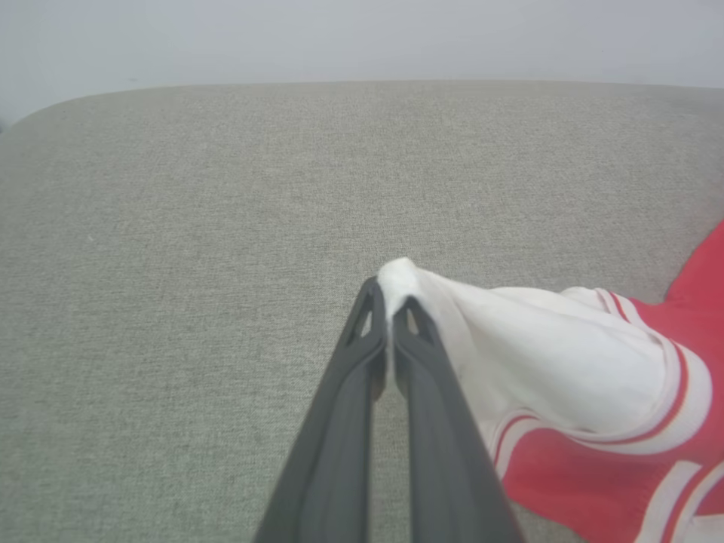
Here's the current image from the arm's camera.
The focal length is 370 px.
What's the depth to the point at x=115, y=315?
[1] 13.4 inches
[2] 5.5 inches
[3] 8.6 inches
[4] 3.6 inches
3

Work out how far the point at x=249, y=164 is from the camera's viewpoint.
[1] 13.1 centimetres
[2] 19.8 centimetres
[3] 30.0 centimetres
3

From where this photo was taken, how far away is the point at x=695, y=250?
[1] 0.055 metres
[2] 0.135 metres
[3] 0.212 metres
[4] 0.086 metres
3

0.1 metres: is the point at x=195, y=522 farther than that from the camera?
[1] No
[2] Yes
2

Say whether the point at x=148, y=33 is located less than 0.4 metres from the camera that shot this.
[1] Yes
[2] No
2

